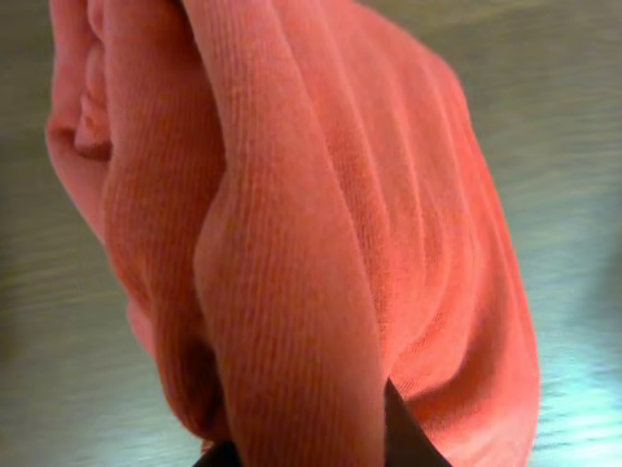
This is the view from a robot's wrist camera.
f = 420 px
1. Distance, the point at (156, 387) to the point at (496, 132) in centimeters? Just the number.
25.3
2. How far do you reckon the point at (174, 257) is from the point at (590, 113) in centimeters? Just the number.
24.5
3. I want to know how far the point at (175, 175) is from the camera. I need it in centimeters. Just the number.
8.8
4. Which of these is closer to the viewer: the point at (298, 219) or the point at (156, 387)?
point at (298, 219)
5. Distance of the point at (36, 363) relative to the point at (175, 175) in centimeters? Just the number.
24.1
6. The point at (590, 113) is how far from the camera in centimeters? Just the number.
23.0
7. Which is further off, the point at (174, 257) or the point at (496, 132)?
point at (496, 132)
